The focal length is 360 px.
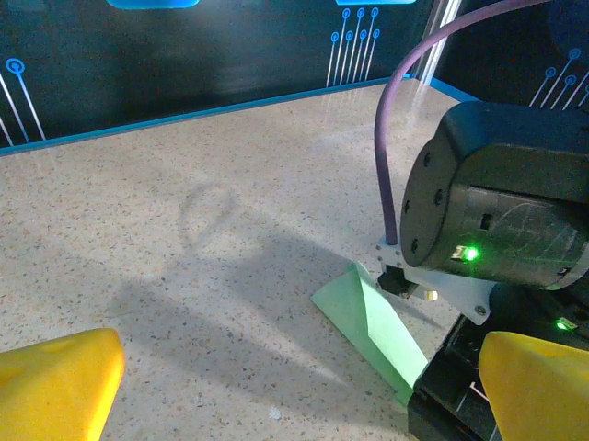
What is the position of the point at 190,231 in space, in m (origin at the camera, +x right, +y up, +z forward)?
(-0.108, -0.012, 0.375)

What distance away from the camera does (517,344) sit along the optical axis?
0.081 m

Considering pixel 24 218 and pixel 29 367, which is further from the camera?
pixel 24 218

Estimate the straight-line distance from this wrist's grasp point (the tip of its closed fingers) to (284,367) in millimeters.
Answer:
204

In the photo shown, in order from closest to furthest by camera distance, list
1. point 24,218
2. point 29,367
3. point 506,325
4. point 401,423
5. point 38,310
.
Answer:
point 29,367, point 506,325, point 401,423, point 38,310, point 24,218

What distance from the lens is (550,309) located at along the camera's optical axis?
168 mm

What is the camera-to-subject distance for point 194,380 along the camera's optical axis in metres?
0.264

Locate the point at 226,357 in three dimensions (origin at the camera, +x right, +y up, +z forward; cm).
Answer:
(-5.3, -10.8, 28.0)

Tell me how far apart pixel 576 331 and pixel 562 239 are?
0.219 ft

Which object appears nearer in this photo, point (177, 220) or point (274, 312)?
point (274, 312)

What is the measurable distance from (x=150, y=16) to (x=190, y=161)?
0.668ft

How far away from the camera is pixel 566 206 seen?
125 millimetres

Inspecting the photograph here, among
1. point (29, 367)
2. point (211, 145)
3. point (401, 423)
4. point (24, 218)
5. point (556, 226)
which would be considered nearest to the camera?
point (29, 367)

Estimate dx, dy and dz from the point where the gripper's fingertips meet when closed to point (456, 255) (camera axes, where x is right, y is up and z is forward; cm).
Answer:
(5.9, 2.1, 4.0)

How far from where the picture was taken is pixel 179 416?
0.803 feet

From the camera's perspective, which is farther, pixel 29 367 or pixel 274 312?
pixel 274 312

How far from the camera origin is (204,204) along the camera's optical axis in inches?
16.08

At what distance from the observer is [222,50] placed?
55.9cm

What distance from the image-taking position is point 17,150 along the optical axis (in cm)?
45.6

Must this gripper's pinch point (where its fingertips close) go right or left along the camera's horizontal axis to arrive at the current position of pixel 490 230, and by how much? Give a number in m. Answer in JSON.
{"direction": "right", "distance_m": 0.068}

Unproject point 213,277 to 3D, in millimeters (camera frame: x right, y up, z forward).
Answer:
(-76, -53, 336)

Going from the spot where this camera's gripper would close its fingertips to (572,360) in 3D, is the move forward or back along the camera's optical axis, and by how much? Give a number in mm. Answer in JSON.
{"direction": "back", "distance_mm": 19}

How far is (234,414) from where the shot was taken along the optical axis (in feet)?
0.821

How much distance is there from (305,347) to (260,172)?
246mm

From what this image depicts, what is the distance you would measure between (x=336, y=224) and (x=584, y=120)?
0.286 m

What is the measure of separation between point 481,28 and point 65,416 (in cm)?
91.4

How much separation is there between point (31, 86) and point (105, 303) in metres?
0.325
